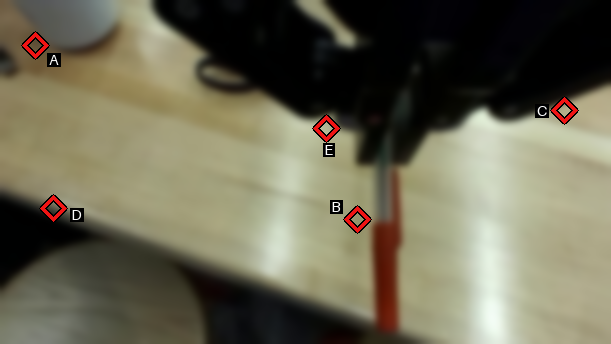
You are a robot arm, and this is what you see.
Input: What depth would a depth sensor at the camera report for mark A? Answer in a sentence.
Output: The distance from the camera to mark A is 32.2 cm.
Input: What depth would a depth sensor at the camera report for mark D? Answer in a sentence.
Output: The depth of mark D is 26.4 cm.
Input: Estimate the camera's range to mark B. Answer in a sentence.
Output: As far as I can tell, mark B is 26.2 cm from the camera.
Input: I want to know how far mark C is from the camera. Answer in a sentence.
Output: The depth of mark C is 29.8 cm.
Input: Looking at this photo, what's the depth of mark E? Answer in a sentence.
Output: In this image, the depth of mark E is roughly 29.1 cm.
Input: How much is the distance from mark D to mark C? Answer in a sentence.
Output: The real-world distance between mark D and mark C is approximately 37.4 cm.
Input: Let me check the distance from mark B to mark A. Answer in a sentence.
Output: Going straight from mark B to mark A covers 29.6 cm.
